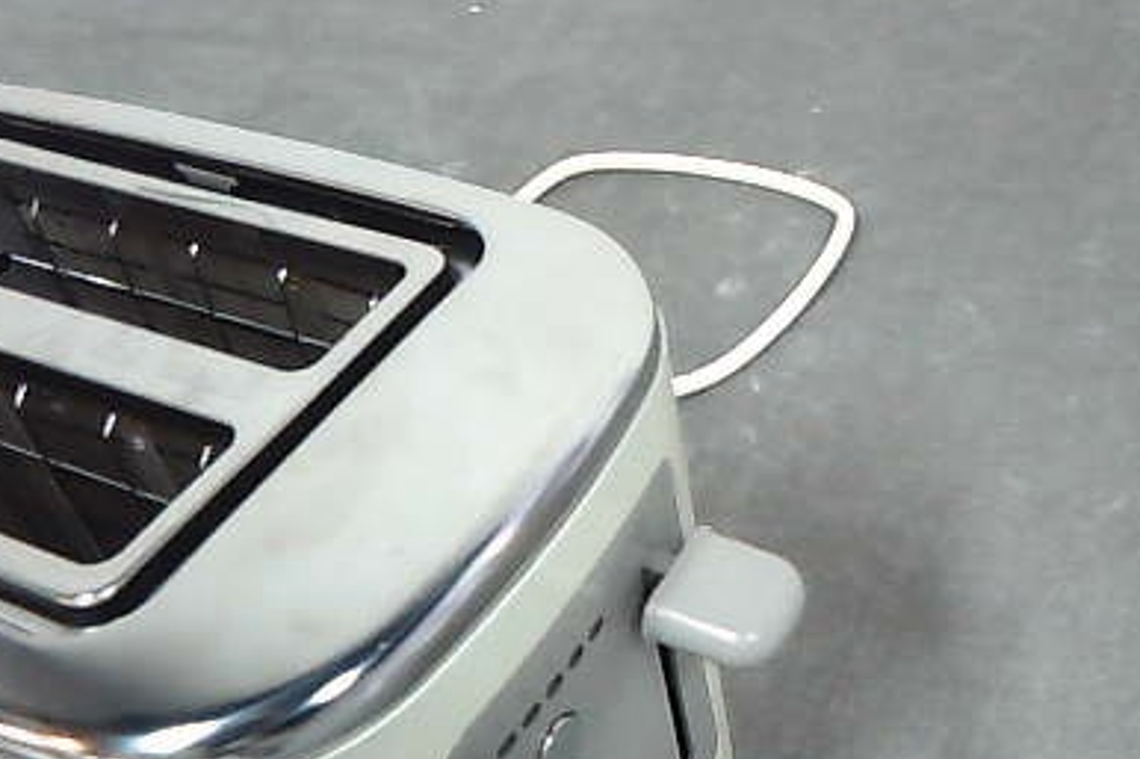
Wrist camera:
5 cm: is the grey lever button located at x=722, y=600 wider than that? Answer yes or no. No
